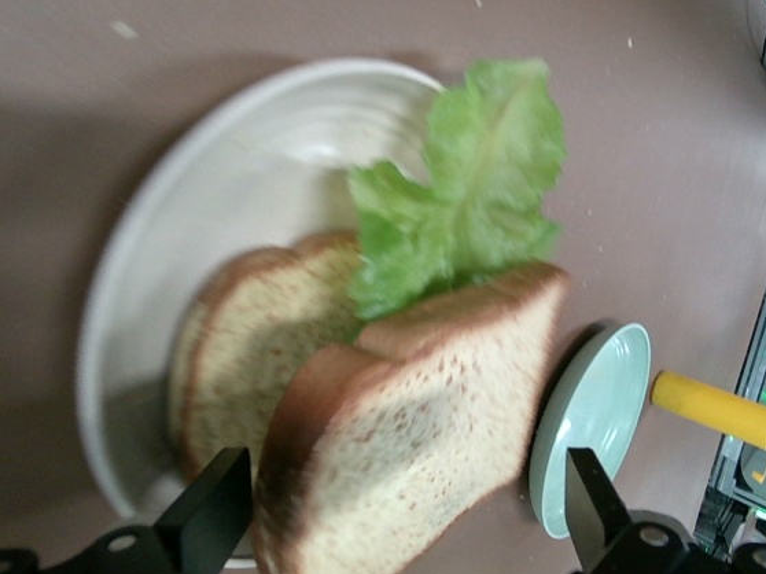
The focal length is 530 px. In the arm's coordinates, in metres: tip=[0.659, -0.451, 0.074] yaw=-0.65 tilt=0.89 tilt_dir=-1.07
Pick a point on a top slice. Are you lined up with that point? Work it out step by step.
Top slice: pixel (412, 451)
Where the gripper would land, going straight down: (398, 450)
Offset right in the picture ≈ 0.006 m
Offset up in the picture ≈ -0.005 m
Picture right, in the arm's axes = (cos(yaw), sin(yaw)) = (cos(-0.65), sin(-0.65)) = (0.796, -0.605)
Picture up, in the arm's axes = (-sin(yaw), cos(yaw)) = (0.605, 0.796)
Move = offset right × picture right + offset up × picture up = 0.006 × (0.796, -0.605) + (-0.005) × (0.605, 0.796) = (0.002, -0.008) m
Goal = tip + move = (0.659, -0.451) + (0.002, -0.008) = (0.661, -0.459) m
Distance to move = √(0.002² + (-0.008)²) = 0.008 m
Lined up (within 0.02 m)? 0.008 < 0.02, so yes
